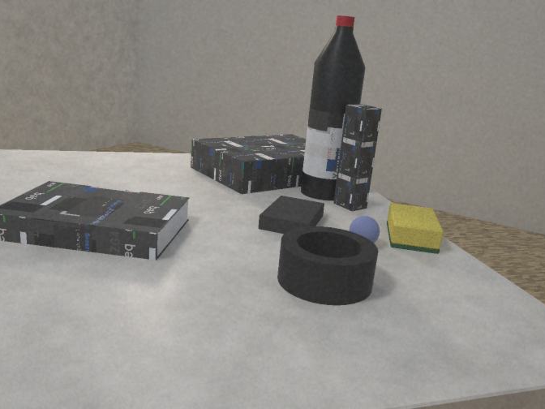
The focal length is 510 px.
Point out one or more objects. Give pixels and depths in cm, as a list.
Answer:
- sponge [414,228]: 70.6 cm
- box [290,214]: 74.9 cm

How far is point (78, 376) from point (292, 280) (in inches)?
9.41

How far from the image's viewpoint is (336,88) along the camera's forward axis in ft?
2.769

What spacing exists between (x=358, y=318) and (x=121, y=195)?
1.265 ft

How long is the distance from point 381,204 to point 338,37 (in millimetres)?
298

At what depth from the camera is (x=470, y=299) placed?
23.23 inches

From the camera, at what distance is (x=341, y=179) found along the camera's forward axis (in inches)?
34.26

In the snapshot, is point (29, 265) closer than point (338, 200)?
Yes

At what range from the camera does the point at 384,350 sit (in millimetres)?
476

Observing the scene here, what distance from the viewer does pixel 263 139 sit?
1.074 meters

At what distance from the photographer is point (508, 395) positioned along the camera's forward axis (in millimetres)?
433

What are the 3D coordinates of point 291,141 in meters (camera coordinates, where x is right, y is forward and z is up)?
(0.041, 1.084, 0.134)

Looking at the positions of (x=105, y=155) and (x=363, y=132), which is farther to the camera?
(x=105, y=155)

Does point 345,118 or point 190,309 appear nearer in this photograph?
point 190,309

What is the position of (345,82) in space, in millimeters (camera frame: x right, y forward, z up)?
(121, 841, 203)

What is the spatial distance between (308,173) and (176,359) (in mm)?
528

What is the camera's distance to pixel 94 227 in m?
0.614

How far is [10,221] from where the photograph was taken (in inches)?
24.59
